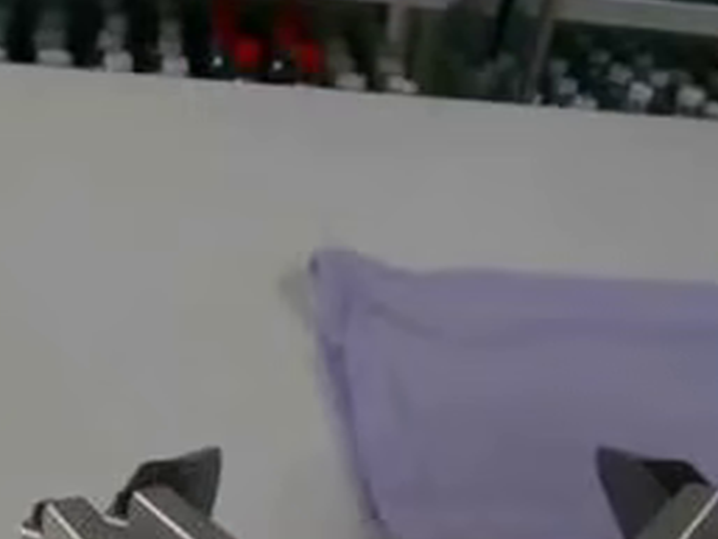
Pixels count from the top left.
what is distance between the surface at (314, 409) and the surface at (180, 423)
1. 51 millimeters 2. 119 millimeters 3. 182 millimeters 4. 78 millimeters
1
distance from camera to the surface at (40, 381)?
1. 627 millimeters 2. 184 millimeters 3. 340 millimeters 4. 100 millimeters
3
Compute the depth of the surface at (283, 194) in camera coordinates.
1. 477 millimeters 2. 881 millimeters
1
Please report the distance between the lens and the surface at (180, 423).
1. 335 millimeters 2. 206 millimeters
1
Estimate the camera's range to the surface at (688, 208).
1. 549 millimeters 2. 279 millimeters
1
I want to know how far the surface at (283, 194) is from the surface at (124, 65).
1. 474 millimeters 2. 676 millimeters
2
